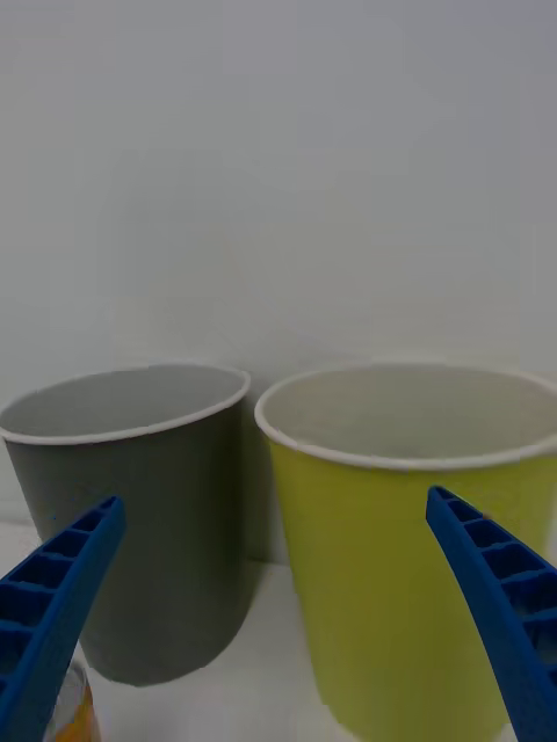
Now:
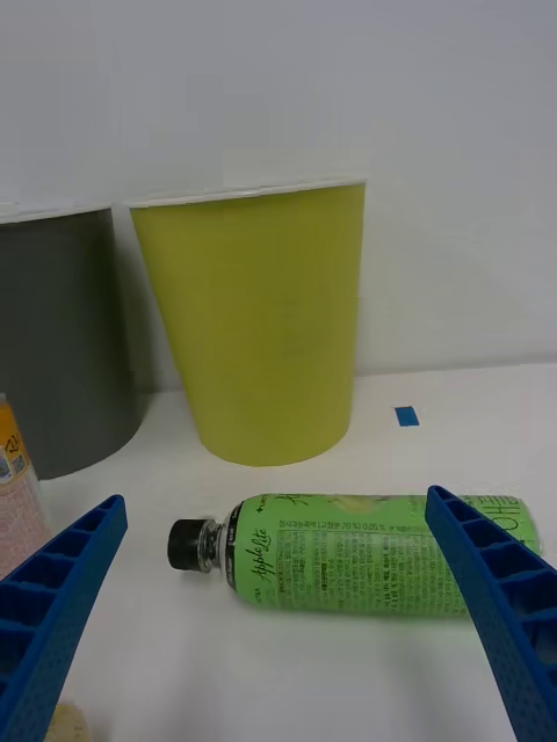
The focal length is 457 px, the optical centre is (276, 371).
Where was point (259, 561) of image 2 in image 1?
out of view
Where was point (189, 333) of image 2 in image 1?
[314, 578]
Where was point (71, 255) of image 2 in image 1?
[192, 459]
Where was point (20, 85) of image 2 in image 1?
[173, 255]
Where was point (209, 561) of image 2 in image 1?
out of view
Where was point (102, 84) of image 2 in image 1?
[252, 255]
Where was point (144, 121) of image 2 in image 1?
[290, 292]
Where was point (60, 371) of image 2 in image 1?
[165, 577]
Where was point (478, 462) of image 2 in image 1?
out of view
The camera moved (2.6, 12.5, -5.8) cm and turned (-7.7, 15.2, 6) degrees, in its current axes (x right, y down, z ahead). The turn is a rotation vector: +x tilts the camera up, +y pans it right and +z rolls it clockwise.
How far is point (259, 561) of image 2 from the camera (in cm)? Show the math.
In image 1: out of view, so can't triangulate
Estimated depth ≈ 24.5 cm
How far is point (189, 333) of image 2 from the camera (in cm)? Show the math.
In image 1: (314, 578)
Lens distortion: small
With the camera's turn undone = (314, 578) rotated by (7.7, -15.2, -6) degrees = (211, 510)
Parallax in y = 510 - 333 = 177 px
Pixels from centre = 510 - 371 = 139 px
Depth = (focal length * move down - pixels from centre * move ahead) / parallax = (457 * 12.5 - 139 * (-5.8)) / 177 = (5712.5 - (-806.2)) / 177 = 6518.7 / 177 = 36.8 cm
